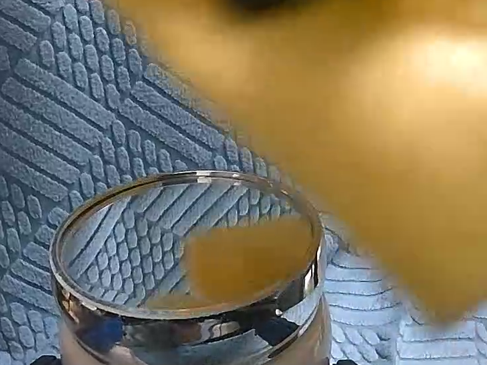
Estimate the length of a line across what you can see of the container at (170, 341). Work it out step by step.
Actual span ≈ 6.7 cm
Opposite edges: (60, 350), (329, 329)
Span in the image = √((329 − 60)² + (350 − 329)²) = 270 px
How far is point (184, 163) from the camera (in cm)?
28.4
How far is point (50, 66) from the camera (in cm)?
23.7
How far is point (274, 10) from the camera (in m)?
0.12
